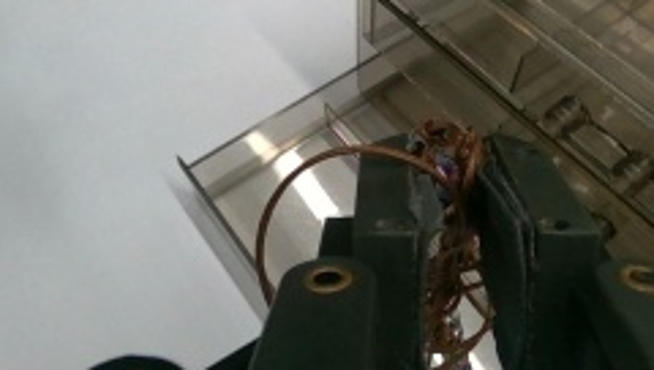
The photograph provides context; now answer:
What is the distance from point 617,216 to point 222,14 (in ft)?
0.754

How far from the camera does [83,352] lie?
23.4 centimetres

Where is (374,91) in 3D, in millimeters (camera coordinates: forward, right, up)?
(281, 23, 45)

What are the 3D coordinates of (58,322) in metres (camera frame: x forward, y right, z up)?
(0.240, -0.100, -0.052)

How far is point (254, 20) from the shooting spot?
12.54 inches

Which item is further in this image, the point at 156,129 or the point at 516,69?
the point at 156,129

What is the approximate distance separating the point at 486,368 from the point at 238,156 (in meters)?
0.139

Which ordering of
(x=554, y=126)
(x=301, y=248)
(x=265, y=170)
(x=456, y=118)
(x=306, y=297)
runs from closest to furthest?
(x=306, y=297) < (x=554, y=126) < (x=456, y=118) < (x=301, y=248) < (x=265, y=170)

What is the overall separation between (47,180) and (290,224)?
0.360 feet

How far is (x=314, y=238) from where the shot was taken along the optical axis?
250mm

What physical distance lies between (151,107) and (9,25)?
3.99 inches

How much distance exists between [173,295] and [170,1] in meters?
0.170

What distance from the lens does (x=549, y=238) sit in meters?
0.074

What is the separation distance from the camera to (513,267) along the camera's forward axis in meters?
0.081

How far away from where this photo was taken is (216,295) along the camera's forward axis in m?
0.241

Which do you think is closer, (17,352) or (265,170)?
(17,352)

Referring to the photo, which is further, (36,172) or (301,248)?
(36,172)

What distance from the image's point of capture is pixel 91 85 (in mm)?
301

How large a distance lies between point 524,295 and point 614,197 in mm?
117

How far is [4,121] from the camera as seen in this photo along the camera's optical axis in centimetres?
29.3

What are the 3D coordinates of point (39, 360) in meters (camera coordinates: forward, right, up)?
(0.234, -0.104, -0.064)

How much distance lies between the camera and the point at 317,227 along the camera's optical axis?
0.829ft

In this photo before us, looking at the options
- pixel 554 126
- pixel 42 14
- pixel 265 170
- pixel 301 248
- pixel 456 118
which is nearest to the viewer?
pixel 554 126
